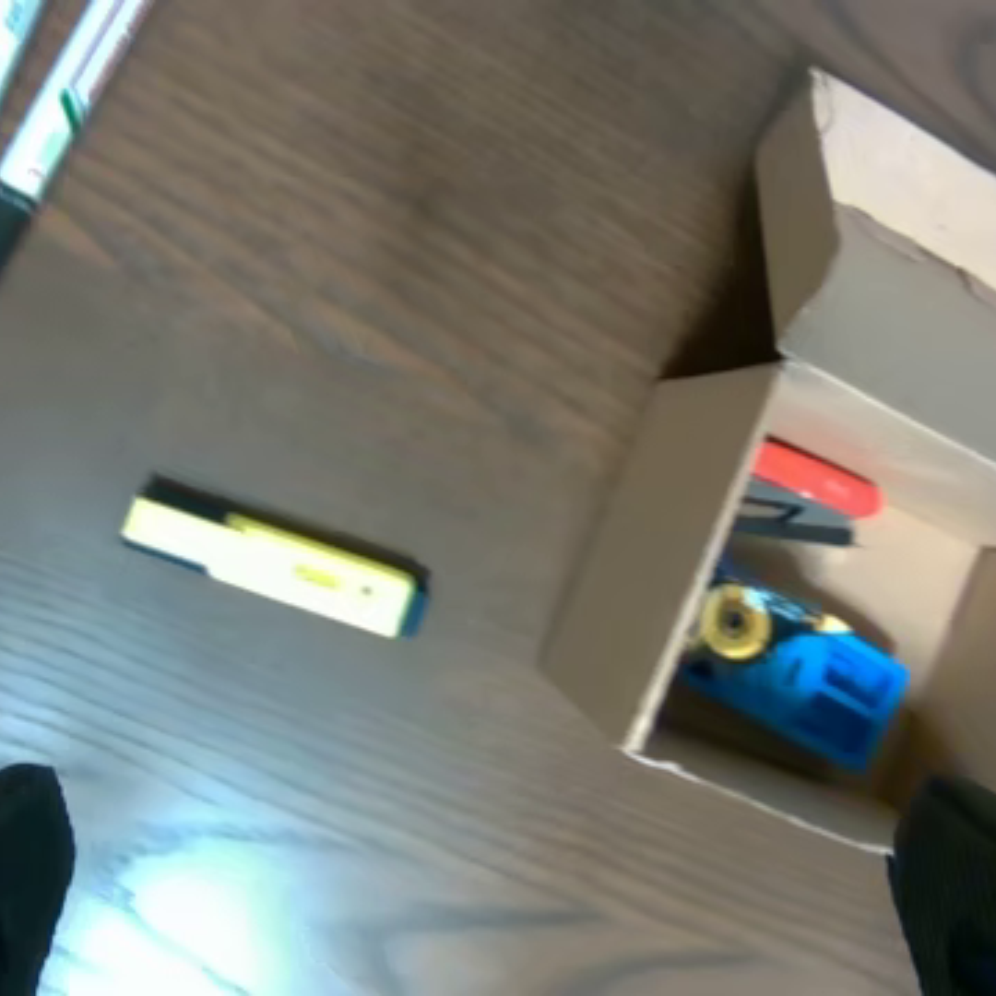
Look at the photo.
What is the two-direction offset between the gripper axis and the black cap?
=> Left by 164 mm, then up by 23 mm
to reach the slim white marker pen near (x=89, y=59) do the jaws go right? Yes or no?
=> No
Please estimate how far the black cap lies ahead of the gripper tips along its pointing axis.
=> About 252 mm
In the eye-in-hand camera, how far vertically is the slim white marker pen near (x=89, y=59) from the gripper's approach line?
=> Up by 73 mm
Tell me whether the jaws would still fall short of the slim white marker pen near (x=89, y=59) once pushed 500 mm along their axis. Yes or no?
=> No
